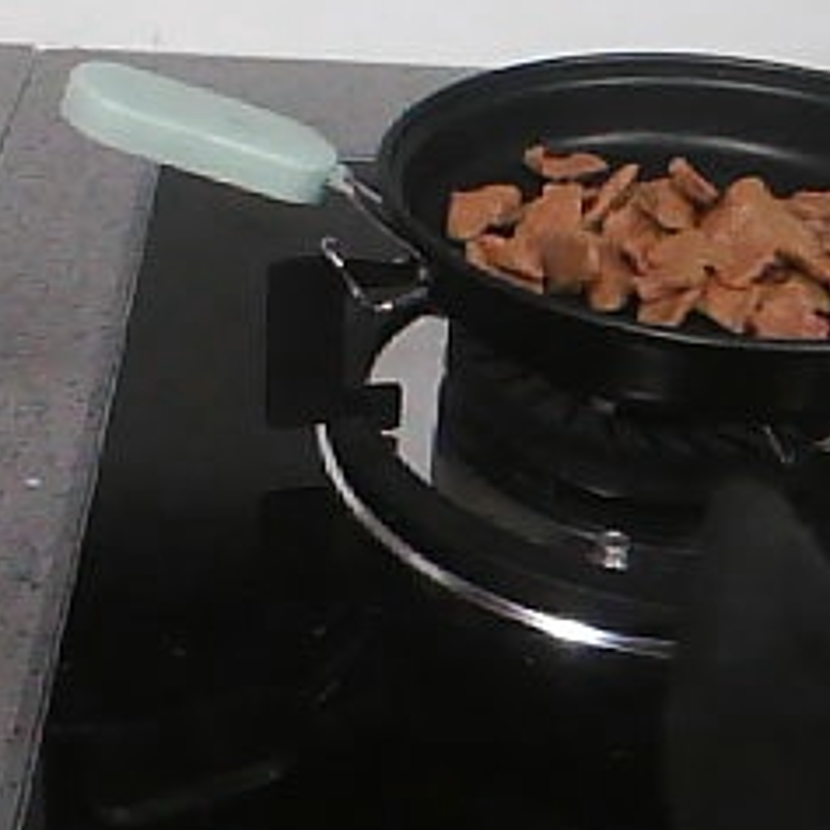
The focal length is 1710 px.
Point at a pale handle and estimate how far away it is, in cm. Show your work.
Pixel: (141, 113)
Edges: (68, 88), (331, 175)
Size in the image = sqrt((331 - 68)^2 + (175 - 88)^2) = 277 px
Physical size ≈ 6.3 cm
Depth = focal length * physical size / size in the image = 1710 * 6.3 / 277 = 38.9 cm
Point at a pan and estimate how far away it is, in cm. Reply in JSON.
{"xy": [786, 124], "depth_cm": 49.2}
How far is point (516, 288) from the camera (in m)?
0.37
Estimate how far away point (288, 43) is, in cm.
71.7
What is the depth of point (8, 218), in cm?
58.8
